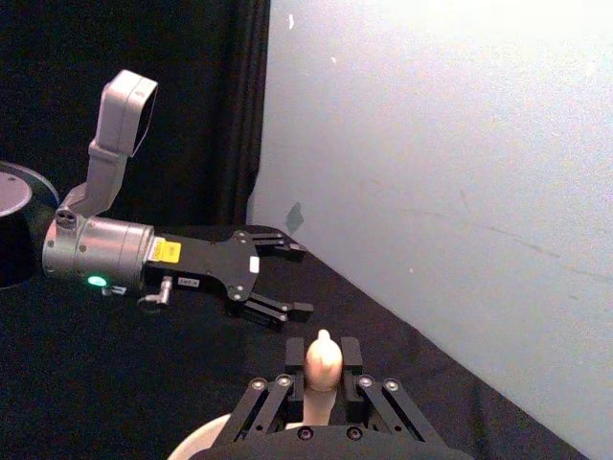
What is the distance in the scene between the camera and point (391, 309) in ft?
1.95

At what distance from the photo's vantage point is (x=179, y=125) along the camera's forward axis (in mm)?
877

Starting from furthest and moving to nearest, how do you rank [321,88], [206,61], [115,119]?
[206,61] → [321,88] → [115,119]

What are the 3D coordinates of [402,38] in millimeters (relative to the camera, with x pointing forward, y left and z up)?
(555, -145, 284)

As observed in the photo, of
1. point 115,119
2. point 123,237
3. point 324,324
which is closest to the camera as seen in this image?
point 115,119

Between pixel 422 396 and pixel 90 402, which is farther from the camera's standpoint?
pixel 422 396

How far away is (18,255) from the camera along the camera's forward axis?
0.28 m

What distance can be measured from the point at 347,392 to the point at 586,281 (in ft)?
1.16

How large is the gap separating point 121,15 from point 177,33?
0.11m

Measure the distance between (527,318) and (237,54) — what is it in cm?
80.1

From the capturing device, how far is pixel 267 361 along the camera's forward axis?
0.43 metres

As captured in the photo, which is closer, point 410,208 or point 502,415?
point 502,415

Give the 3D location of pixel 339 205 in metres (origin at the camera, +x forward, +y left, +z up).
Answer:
(0.697, -0.064, 0.046)

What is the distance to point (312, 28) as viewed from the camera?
74.2 cm

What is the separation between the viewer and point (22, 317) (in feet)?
1.42

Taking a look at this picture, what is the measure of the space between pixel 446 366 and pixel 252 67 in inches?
29.83

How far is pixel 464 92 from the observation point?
1.559 feet

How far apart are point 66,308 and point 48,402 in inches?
6.34

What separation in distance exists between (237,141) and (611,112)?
73.6 cm

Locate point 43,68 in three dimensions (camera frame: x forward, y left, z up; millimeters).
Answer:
(706, 493, 306)

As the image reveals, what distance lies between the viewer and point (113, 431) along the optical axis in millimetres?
313

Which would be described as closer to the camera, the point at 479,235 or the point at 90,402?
the point at 90,402

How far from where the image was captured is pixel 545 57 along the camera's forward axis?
1.291 feet
